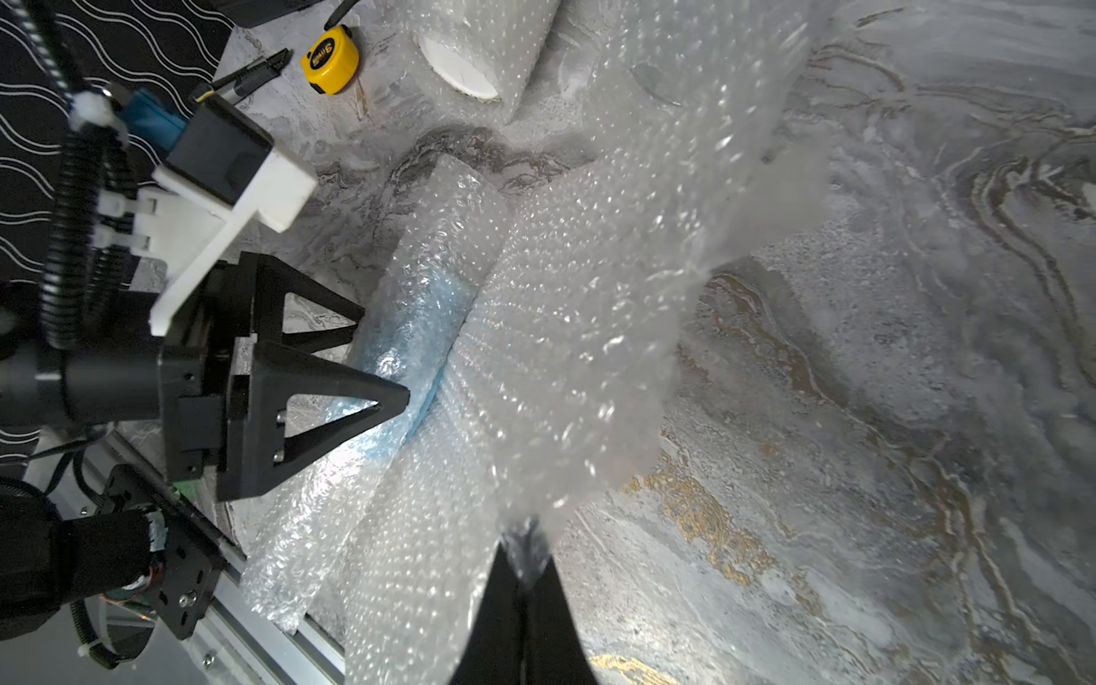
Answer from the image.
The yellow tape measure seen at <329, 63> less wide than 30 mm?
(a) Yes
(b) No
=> b
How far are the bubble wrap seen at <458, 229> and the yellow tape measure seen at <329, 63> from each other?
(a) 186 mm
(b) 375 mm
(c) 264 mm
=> c
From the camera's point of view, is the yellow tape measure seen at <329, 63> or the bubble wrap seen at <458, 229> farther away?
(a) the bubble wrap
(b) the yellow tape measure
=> b
